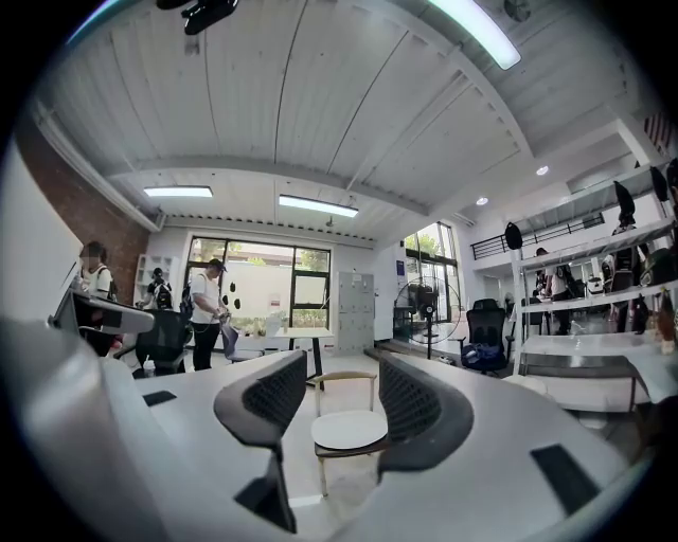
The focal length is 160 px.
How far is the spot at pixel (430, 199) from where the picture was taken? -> around 2.95 metres
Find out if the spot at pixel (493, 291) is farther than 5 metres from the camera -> yes
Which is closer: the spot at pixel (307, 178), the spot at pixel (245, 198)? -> the spot at pixel (307, 178)
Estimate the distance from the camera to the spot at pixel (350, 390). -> around 2.13 metres
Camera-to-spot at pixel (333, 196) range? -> around 2.99 metres
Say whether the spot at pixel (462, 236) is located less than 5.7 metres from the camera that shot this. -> no
